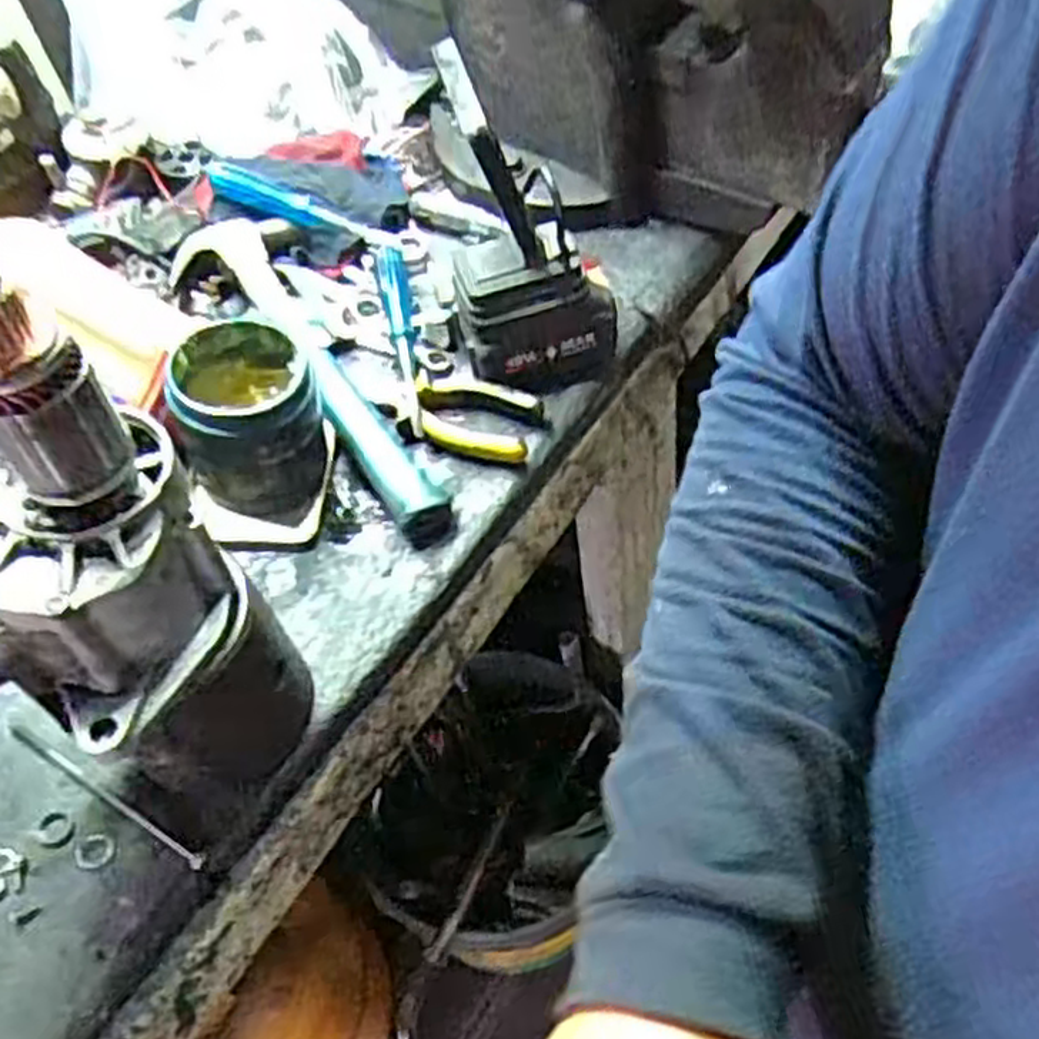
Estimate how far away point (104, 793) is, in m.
0.58
